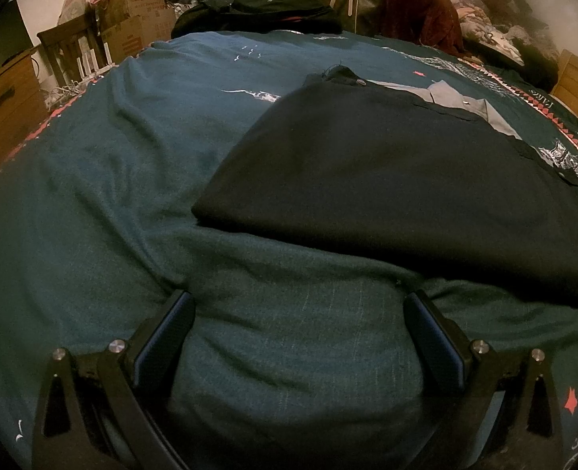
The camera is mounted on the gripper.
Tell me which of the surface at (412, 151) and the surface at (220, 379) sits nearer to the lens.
the surface at (220, 379)
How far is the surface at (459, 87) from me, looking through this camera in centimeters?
roughly 34 cm
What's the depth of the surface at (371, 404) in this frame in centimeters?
roughly 7 cm
